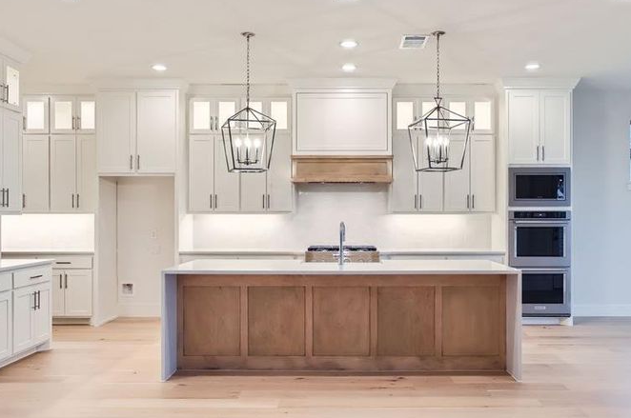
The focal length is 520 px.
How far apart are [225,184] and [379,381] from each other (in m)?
3.11

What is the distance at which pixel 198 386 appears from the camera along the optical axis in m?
3.85

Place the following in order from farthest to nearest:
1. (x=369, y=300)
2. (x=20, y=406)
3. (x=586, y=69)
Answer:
(x=586, y=69) → (x=369, y=300) → (x=20, y=406)

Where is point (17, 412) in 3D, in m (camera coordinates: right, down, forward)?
(-1.89, 1.30, 3.39)

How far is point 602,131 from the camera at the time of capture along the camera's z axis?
628 centimetres

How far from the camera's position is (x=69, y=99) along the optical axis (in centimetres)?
623

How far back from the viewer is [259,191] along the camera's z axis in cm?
610

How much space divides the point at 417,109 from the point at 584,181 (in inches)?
89.1

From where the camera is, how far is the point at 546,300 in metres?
5.79

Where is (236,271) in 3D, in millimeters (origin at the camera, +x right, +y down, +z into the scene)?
(-593, 478, 3981)

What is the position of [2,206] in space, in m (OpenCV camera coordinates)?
(-2.74, -0.02, 4.68)

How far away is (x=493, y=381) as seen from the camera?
3870 millimetres

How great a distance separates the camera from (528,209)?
5808mm

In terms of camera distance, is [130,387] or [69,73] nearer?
[130,387]

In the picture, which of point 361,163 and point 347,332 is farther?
point 361,163

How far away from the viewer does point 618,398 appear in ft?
11.4

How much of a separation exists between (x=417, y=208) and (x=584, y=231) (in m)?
2.13

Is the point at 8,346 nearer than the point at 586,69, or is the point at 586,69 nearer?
the point at 8,346

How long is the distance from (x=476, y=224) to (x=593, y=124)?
189 cm

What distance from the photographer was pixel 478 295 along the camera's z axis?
4.12 metres

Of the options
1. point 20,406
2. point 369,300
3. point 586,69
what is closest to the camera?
point 20,406

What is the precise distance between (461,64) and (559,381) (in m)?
3.15

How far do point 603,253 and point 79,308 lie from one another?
6.21m
